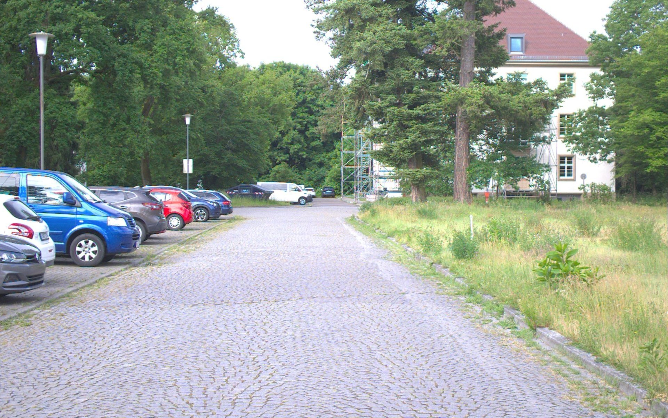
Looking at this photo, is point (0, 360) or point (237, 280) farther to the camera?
point (237, 280)

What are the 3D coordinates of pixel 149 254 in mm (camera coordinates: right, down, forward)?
(-4319, 1163, 28189)

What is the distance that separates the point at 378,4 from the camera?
6474cm

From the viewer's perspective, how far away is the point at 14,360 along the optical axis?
10.8 metres

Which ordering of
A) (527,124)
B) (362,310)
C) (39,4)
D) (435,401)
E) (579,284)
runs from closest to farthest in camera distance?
(435,401) < (579,284) < (362,310) < (527,124) < (39,4)

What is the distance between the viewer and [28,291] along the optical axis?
1584 cm

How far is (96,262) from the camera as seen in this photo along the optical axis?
2383 cm

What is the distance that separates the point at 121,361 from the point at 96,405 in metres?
2.16

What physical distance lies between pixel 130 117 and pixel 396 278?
55322 mm

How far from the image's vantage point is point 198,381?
9.33m

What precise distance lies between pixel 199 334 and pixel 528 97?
168ft

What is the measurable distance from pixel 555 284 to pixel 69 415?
8.48 m

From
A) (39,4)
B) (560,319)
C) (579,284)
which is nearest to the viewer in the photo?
(560,319)

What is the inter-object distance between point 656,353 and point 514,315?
18.9 feet

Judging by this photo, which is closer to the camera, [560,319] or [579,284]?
[560,319]

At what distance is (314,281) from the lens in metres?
19.2

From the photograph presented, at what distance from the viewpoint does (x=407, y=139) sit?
65.4m

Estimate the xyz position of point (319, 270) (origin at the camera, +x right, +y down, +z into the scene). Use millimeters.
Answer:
(-227, 1180, 21653)

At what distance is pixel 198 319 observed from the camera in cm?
1389

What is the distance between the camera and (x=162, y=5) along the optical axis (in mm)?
74267

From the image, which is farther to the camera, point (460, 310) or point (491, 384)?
point (460, 310)

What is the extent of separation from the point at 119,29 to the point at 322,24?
12.5m

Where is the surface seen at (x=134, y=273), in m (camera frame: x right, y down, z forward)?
(-3.75, 1.29, 22.62)
